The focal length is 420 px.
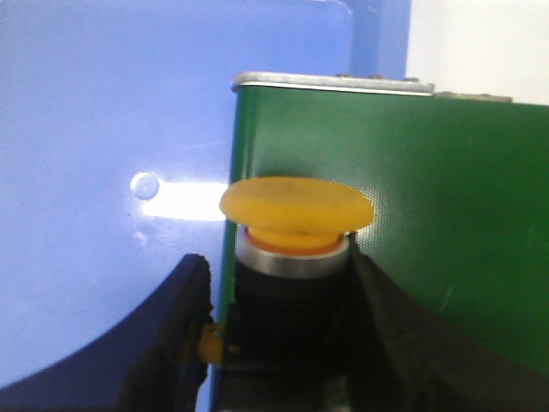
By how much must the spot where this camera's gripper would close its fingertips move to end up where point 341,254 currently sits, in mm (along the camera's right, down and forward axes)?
(18, -16, -7)

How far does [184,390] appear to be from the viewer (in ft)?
0.175

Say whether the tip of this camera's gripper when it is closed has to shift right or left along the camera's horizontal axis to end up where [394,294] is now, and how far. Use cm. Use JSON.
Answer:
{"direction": "right", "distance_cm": 2.8}

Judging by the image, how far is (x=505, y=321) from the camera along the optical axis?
0.161 m

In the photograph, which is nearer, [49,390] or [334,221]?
[49,390]

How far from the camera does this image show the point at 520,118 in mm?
163

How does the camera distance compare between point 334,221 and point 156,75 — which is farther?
point 156,75

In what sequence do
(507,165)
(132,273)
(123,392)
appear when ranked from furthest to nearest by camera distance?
1. (132,273)
2. (507,165)
3. (123,392)

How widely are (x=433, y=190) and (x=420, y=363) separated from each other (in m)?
0.108

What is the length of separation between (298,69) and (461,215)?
0.120 m

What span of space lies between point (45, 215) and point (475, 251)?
0.704ft

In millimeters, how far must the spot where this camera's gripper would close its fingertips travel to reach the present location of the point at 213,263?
119

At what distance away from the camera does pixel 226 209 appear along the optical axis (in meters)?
0.110

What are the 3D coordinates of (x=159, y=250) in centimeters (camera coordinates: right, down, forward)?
(-6.3, 3.3, 23.1)

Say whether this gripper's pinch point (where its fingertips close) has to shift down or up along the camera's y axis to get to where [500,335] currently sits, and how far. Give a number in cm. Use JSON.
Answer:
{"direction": "down", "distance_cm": 2.2}

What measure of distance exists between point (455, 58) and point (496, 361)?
8.02 inches

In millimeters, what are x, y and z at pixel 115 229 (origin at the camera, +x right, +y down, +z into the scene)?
(-87, 22, 232)

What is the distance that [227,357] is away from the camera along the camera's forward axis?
2.54 inches

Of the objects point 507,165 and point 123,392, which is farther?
point 507,165

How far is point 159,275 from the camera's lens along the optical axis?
23.1 cm

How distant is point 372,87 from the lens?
165 millimetres

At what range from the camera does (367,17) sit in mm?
225

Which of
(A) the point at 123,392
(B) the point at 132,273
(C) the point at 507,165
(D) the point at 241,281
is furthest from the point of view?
(B) the point at 132,273

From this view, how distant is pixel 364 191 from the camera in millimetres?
163

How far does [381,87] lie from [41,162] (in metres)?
0.185

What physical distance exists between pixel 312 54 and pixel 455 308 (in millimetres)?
147

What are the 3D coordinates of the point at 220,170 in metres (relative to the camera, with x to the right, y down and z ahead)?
(-0.030, -0.010, 0.231)
